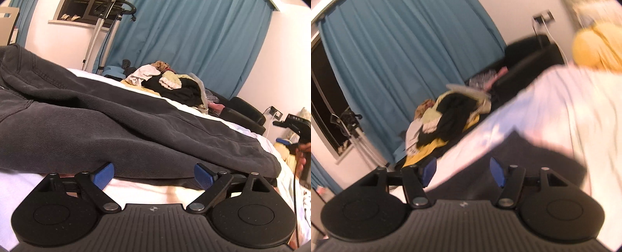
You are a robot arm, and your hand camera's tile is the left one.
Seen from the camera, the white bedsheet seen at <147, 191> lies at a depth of 0.17 metres.
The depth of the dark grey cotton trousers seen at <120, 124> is 0.18 metres.
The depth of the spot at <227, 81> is 1.61 metres.
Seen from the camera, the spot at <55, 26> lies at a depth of 0.91 metres.
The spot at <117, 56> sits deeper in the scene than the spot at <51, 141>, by 1.11 metres.
